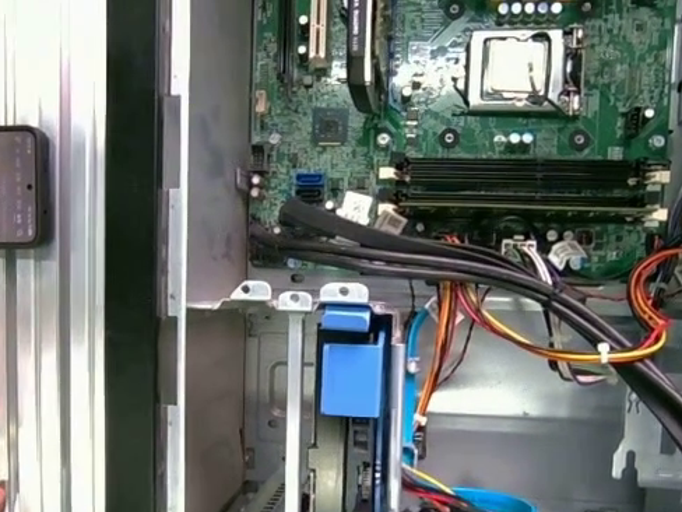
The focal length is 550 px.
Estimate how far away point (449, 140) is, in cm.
32.4
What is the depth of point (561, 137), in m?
0.319
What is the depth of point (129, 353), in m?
0.190
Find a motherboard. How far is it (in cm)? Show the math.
Position in the image: (487, 118)
Endpoints: (252, 115), (668, 136)
Span in pixels = √((668 − 252)² + (136 − 115)²) = 417 px
True span ≈ 24.4 cm
Distance from the camera = focal length × true span ÷ span in pixels = 550 × 24.4 ÷ 417 = 32.2 cm
